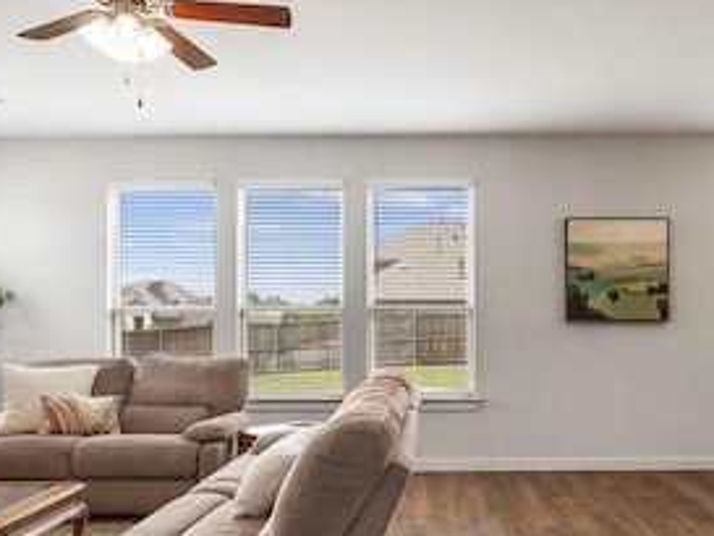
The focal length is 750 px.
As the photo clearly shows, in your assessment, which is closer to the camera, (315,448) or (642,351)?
(315,448)

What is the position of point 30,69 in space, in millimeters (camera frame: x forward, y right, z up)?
(4757, -1911, 1159)

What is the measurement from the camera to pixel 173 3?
2988 millimetres

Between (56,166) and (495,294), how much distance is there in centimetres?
369

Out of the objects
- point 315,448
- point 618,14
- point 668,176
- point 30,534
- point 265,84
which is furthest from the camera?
point 668,176

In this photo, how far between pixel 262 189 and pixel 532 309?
2.38 metres

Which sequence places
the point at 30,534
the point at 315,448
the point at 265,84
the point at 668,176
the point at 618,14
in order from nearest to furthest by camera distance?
1. the point at 315,448
2. the point at 30,534
3. the point at 618,14
4. the point at 265,84
5. the point at 668,176

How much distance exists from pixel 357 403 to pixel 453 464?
3.82 m

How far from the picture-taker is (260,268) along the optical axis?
20.3 feet

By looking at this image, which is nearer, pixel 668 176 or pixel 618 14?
pixel 618 14

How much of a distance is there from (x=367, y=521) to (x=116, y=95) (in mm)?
4096

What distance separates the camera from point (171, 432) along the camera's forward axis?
5.11 m

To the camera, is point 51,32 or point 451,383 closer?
point 51,32

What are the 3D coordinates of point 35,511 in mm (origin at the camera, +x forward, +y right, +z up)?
(3133, -1300, -1005)

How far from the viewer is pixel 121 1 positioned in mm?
2985

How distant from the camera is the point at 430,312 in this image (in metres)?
6.00

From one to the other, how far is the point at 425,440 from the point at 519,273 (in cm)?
155

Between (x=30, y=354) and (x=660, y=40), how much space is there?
520 cm

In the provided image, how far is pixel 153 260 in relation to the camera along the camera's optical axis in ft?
20.7

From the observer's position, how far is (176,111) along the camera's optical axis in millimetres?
5590

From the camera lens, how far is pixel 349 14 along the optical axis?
3793 mm

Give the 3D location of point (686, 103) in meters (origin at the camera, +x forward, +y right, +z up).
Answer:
(5.04, 2.28, 1.12)

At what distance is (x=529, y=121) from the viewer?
18.3 ft
